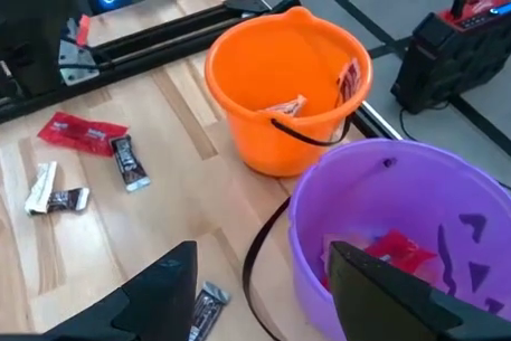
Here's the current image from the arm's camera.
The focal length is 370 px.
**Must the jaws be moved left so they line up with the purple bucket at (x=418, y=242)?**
no

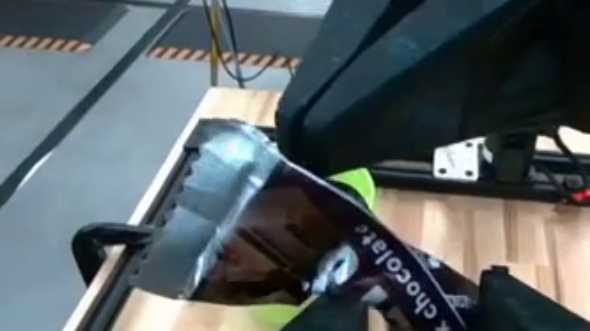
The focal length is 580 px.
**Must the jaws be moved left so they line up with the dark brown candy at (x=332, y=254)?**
yes

